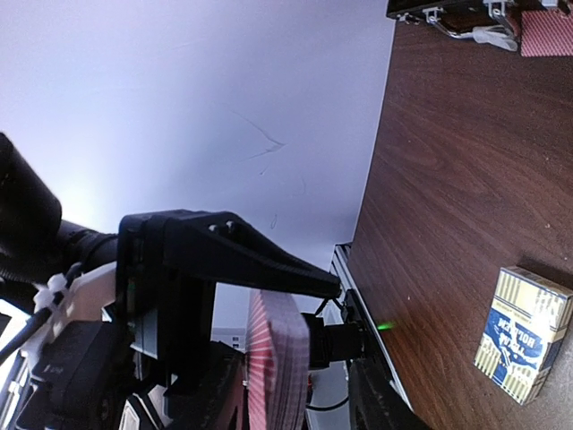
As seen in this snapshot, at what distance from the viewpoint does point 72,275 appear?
0.101m

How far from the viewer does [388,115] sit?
42.4 centimetres

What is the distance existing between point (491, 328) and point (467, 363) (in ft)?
0.223

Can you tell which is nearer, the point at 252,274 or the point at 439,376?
the point at 252,274

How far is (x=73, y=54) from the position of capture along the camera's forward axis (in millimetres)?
374

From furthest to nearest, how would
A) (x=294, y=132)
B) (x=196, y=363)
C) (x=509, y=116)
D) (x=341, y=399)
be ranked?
(x=341, y=399) → (x=294, y=132) → (x=509, y=116) → (x=196, y=363)

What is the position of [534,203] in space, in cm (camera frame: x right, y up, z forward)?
(18.7, 0.7, 18.1)

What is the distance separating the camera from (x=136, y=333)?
123mm

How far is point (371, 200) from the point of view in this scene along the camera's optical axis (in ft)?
1.586

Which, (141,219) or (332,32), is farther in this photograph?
(332,32)

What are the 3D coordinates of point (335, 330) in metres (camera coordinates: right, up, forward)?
(0.070, -0.185, 0.455)

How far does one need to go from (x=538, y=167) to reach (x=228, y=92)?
16.94 inches

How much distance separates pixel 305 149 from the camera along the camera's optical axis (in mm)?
515

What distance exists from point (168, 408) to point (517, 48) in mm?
352

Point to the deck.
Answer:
(278, 366)

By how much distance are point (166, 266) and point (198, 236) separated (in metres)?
0.021

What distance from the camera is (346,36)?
0.422m

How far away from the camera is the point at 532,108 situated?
177 mm
